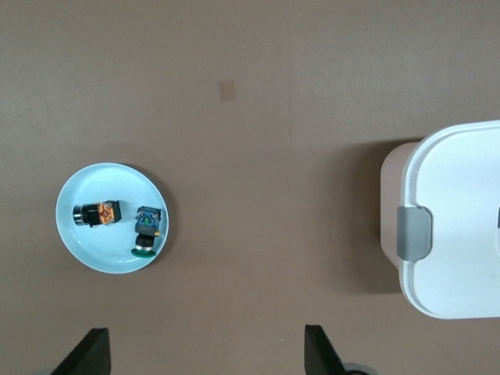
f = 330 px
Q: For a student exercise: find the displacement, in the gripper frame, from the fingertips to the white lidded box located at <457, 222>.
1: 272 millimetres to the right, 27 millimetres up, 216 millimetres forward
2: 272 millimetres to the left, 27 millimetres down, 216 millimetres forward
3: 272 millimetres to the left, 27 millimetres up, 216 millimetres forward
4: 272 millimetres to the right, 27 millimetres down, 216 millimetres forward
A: 1
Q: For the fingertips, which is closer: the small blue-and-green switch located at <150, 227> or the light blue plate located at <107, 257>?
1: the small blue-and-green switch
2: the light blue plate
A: 1
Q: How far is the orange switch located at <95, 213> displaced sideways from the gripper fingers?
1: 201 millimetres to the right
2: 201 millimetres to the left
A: 2
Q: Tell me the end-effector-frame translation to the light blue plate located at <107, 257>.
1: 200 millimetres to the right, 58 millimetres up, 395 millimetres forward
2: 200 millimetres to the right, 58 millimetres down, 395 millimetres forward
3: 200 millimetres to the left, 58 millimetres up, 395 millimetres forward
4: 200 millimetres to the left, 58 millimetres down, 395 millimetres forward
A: 4
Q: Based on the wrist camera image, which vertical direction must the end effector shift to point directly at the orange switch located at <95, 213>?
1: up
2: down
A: 1
